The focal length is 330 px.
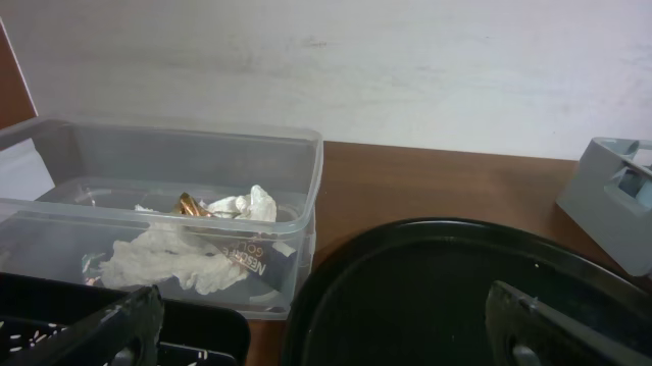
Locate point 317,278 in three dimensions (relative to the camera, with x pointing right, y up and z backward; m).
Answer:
(-0.008, -0.088, -0.303)

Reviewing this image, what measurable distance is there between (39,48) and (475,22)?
2.391ft

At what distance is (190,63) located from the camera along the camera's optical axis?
568 mm

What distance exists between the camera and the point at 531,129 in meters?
0.600

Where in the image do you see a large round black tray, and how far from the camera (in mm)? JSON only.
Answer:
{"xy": [429, 296], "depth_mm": 314}

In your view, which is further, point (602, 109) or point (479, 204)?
point (602, 109)

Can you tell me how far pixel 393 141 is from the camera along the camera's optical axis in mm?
625

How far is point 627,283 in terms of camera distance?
1.060 feet

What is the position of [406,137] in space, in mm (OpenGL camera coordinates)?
(150, 86, -619)

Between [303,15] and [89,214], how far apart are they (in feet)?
1.418

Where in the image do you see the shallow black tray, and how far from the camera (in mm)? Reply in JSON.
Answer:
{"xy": [204, 326], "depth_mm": 243}

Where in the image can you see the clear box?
[163, 133]

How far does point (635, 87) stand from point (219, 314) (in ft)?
2.386

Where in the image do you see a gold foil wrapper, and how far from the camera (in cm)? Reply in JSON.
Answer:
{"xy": [189, 204], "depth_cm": 35.0}

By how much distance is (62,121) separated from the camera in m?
0.388

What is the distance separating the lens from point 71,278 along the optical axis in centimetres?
28.9

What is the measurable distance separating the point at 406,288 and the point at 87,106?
0.649 m

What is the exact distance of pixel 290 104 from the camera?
1.963 ft

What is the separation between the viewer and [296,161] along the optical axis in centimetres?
40.1

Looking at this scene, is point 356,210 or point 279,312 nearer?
point 279,312
